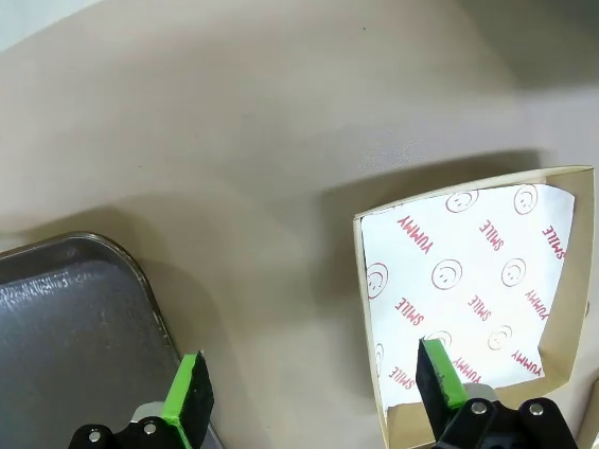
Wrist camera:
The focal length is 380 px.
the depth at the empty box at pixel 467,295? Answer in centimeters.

About 19.6 cm from the camera.

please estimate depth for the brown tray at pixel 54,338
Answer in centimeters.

Around 18.3 cm.

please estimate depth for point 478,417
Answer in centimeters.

Roughly 8.4 cm from the viewpoint.

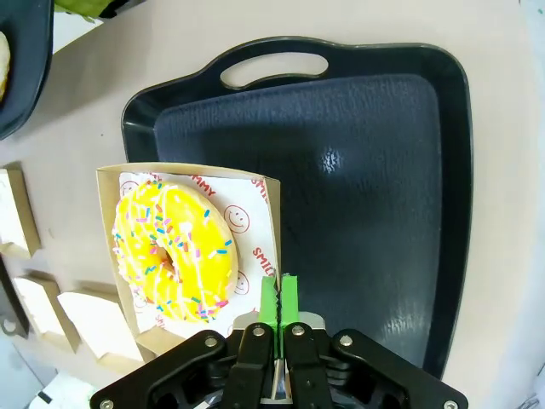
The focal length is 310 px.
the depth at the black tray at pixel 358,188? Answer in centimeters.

About 24.3 cm from the camera.

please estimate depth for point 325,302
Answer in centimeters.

Around 28.2 cm.

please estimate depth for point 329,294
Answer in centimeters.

Roughly 27.9 cm from the viewpoint.

